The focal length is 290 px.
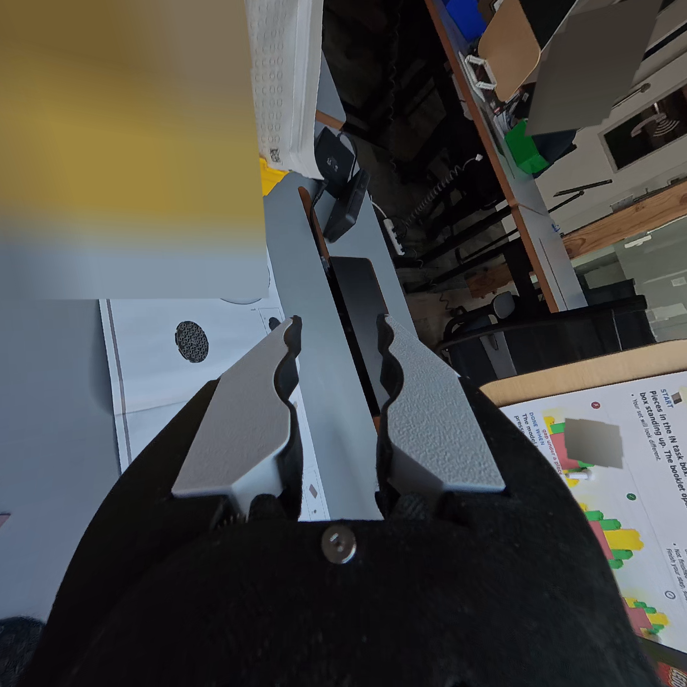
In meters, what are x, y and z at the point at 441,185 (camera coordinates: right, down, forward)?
(0.520, -0.841, 1.538)

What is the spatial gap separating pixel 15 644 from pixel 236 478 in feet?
0.832

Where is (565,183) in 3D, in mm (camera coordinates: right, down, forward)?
(2649, -1913, 3444)

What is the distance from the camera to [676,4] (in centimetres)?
264.3

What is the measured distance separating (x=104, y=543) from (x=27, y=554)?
0.760 ft

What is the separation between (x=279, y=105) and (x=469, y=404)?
0.958 feet

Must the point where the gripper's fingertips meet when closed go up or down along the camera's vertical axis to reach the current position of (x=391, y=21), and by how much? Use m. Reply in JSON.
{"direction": "up", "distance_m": 1.854}

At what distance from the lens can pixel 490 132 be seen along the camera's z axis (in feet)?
4.543

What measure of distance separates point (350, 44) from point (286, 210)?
3015mm

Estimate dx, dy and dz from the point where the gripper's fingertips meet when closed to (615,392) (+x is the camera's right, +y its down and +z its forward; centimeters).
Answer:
(25.5, 5.9, 11.5)

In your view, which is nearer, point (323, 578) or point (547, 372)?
point (323, 578)

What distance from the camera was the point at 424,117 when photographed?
10.257 ft

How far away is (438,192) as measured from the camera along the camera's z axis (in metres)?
1.578

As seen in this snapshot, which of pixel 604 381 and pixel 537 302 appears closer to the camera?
pixel 604 381

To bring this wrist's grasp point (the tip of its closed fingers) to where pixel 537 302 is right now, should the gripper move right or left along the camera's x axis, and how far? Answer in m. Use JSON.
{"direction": "right", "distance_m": 0.952}

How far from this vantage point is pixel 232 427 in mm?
77

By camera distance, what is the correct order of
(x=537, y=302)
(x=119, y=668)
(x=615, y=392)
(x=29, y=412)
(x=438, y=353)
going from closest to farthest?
(x=119, y=668) < (x=29, y=412) < (x=615, y=392) < (x=438, y=353) < (x=537, y=302)

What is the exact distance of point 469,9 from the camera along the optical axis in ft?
5.080

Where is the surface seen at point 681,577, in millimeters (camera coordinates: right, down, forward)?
(296, 205, 252)

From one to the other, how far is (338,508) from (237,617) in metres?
0.333

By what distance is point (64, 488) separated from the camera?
0.674ft

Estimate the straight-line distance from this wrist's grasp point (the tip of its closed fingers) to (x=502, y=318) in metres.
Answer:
1.212

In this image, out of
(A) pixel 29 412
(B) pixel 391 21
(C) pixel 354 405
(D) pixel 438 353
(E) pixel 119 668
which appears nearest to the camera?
(E) pixel 119 668

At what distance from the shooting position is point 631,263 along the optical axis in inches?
113.83

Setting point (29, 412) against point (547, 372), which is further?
point (547, 372)

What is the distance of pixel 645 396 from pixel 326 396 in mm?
314

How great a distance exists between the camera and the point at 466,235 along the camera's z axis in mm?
1798
